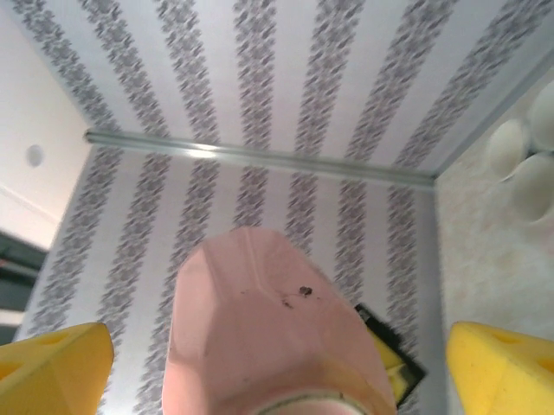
| closest to lens, point [471, 114] or point [26, 158] | Point [471, 114]. |
| point [513, 46] z distance from camera | 54.8 cm. |
| deeper object, point [338, 48] vs point [99, 347] | Point [338, 48]. |
| point [462, 69] range from camera | 60.4 cm. |
| sensor-to-point [306, 75] distance | 66.9 cm. |
